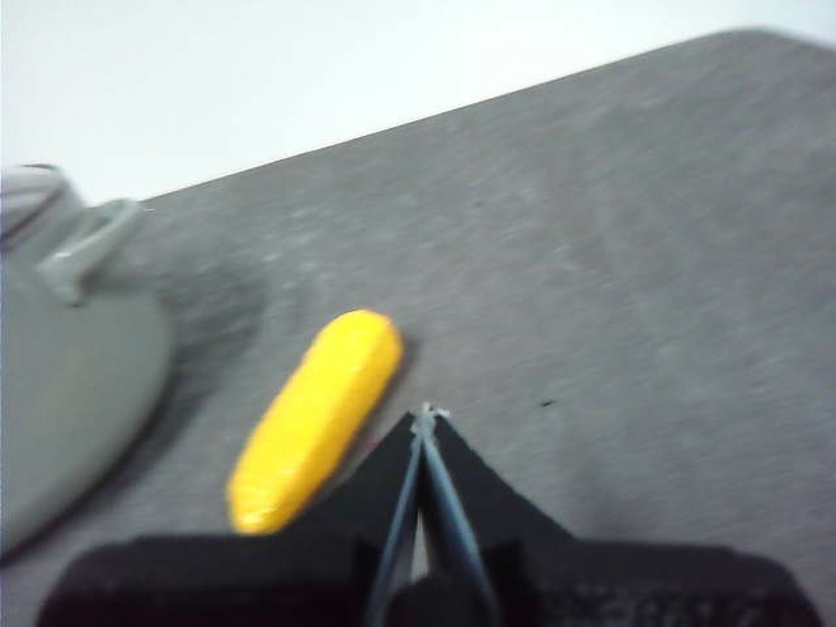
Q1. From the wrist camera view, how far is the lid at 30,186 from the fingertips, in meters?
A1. 0.296 m

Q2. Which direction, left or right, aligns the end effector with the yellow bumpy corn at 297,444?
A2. Left

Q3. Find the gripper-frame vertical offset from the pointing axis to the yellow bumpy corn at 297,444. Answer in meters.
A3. 0.084 m down

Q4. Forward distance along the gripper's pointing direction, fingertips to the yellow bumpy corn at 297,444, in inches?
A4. 5.0 in

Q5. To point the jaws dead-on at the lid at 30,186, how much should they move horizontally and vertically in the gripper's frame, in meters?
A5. 0.209 m left, 0.021 m up

